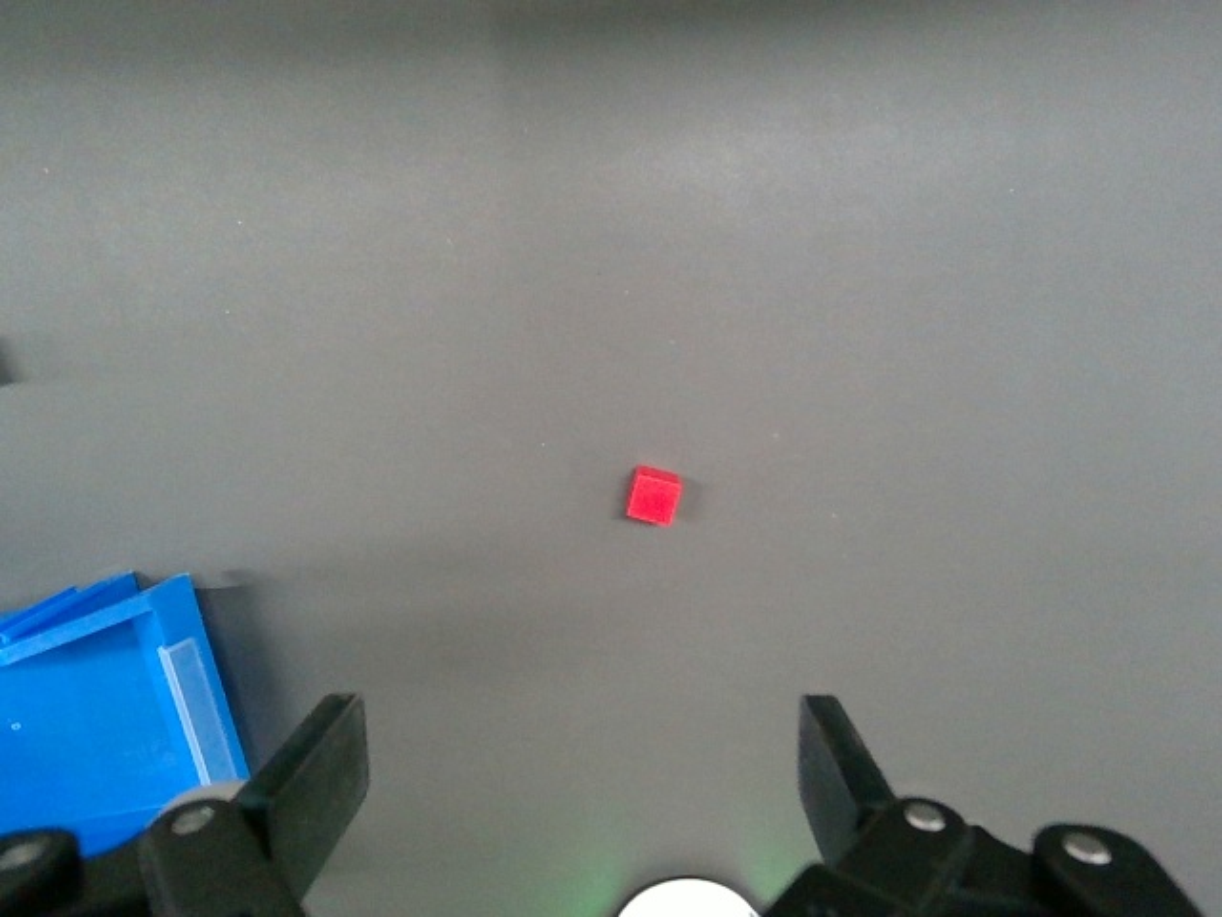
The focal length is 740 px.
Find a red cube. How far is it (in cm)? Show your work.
Pixel: (655, 491)
Edges: (630, 490), (678, 502)
Span in the image = sqrt((678 - 630)**2 + (502 - 490)**2) = 49 px
Physical span ~ 4.0 cm
Depth = focal length * physical span / span in the image = 740 * 4.0 / 49 = 60.4 cm
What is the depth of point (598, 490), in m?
0.62
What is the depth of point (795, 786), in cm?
67.7
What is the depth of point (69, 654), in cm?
62.5
